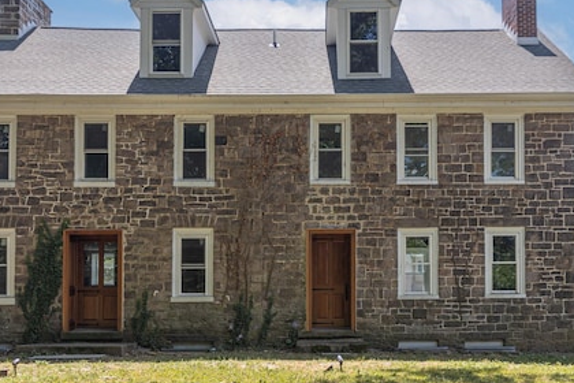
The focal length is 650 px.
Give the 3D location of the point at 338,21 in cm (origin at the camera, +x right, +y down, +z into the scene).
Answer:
(117, -388, 1485)

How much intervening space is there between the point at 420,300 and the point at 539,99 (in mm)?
5020

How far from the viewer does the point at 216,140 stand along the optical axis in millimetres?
14295

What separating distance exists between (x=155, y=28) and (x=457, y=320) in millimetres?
9408

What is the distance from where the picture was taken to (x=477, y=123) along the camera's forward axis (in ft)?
46.1

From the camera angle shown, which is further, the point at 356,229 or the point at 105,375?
the point at 356,229

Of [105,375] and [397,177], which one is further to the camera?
[397,177]

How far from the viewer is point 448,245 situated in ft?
45.6

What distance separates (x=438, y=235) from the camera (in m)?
13.9

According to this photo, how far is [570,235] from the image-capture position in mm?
13821

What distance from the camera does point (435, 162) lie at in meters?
14.1

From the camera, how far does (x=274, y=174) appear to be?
46.4ft

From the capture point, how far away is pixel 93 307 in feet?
49.2

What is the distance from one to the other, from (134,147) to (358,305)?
5.90 metres

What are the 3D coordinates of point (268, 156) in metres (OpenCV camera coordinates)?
(-0.39, -0.75, 14.16)

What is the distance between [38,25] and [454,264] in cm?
1269

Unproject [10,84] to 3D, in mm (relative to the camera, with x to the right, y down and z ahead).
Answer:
(-6013, -2338, 14648)

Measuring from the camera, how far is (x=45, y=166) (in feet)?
47.1

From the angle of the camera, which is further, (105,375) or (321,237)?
(321,237)

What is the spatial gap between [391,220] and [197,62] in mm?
5965

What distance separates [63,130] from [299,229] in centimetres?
552
